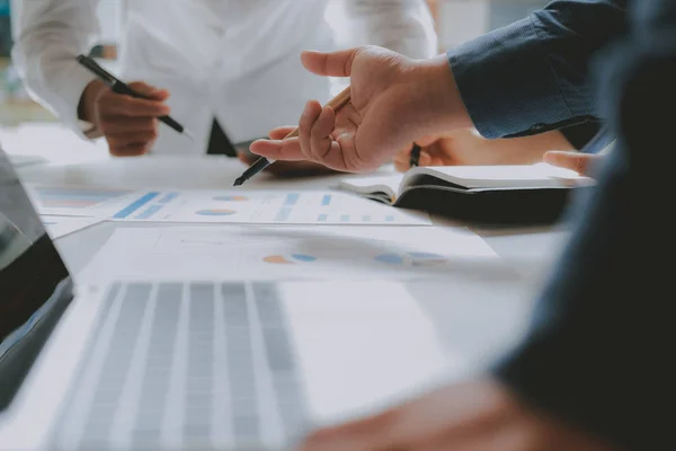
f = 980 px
- distance between the open notebook at x=476, y=191 and the black pen at x=294, y=133: 19.9 cm
- the black pen at x=294, y=133 depth estimate: 91.0 cm
- depth reading for the open notebook at x=476, y=191: 79.6 cm
